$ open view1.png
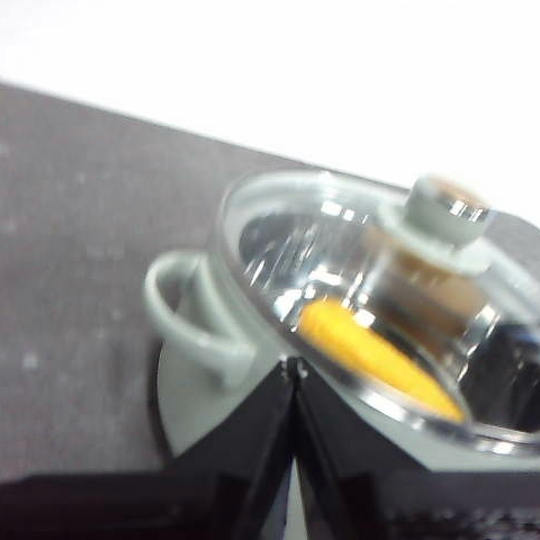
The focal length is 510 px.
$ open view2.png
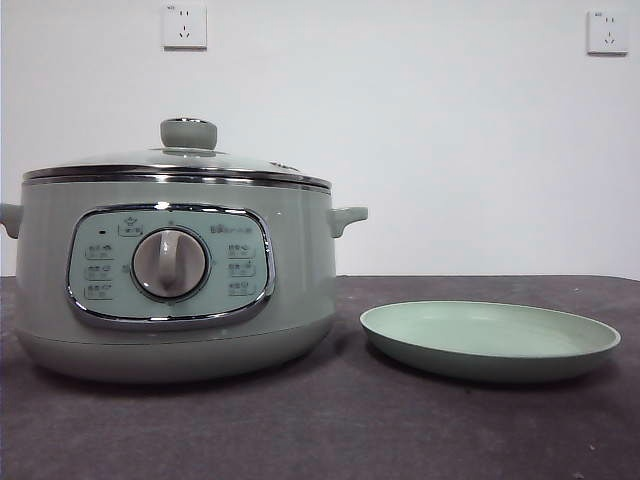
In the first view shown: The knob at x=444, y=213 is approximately 43 mm in width.
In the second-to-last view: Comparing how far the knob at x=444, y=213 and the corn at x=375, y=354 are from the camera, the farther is the corn.
